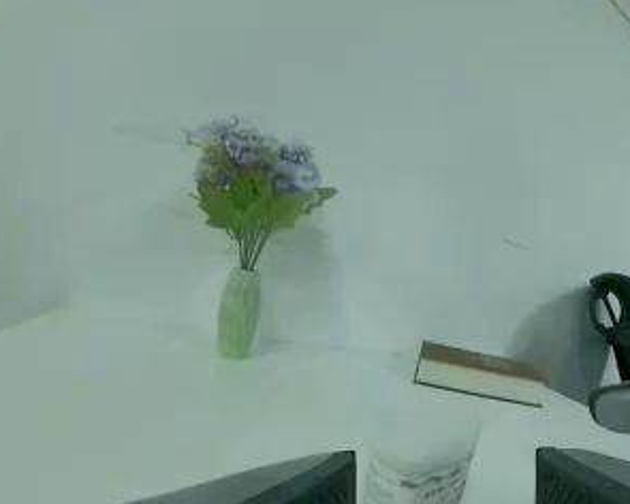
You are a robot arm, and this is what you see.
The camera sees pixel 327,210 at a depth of 636 millimetres.
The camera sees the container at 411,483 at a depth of 134 millimetres.
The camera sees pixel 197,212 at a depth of 604 millimetres.
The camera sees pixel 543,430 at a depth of 316 millimetres.
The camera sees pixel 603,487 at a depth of 37 millimetres.
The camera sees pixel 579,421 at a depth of 339 millimetres.
